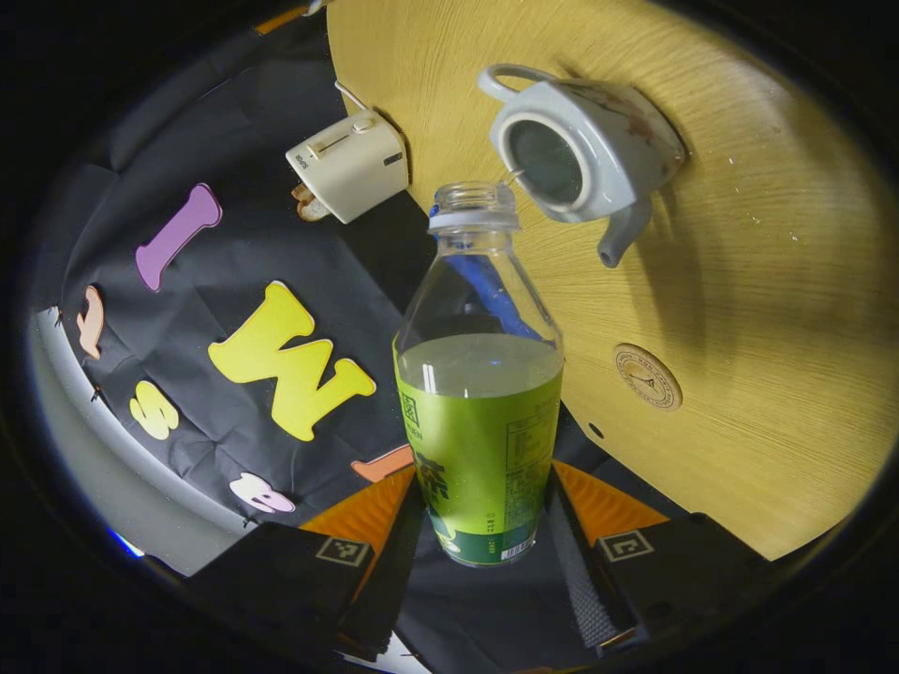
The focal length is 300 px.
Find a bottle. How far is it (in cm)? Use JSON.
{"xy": [478, 344], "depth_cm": 8.2}
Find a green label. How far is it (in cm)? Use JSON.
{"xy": [482, 438], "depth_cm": 8.5}
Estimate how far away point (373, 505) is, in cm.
9.2
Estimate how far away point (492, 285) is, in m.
0.087
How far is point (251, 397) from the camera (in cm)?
56.7
